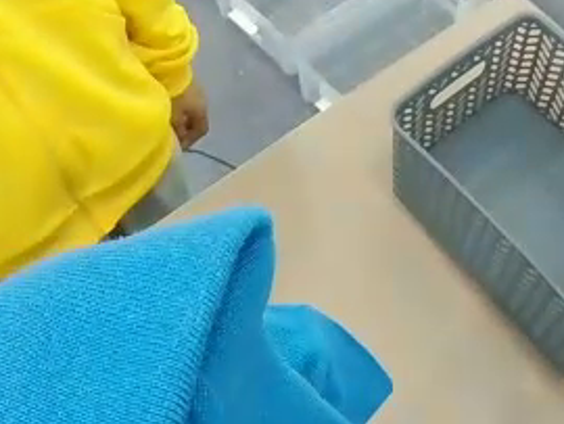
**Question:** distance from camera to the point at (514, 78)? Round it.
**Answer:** 33 in

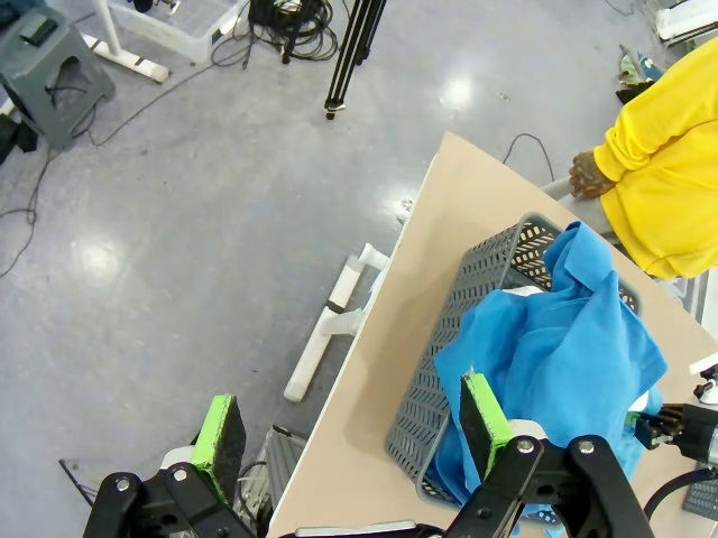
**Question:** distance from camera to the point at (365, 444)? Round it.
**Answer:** 17 in

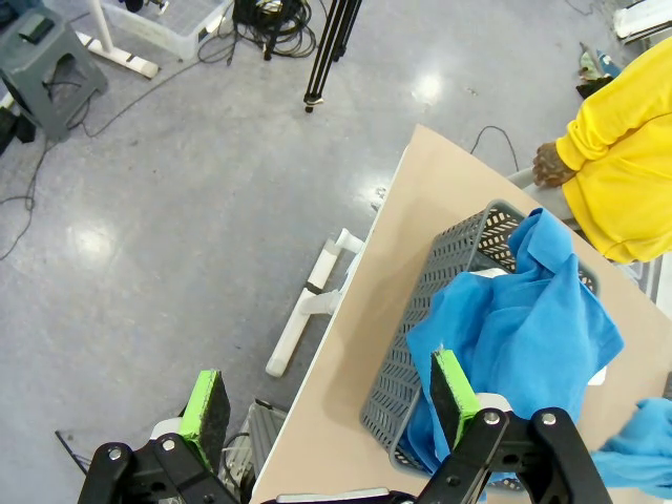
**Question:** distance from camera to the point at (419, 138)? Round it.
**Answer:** 21 in

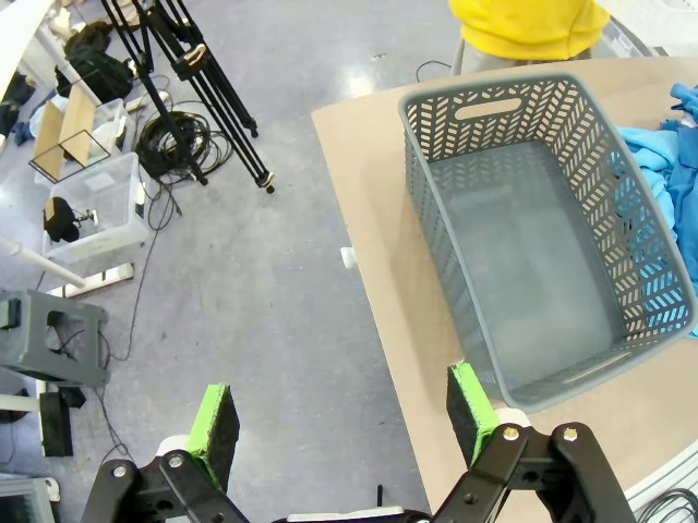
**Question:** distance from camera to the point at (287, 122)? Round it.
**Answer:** 63 in

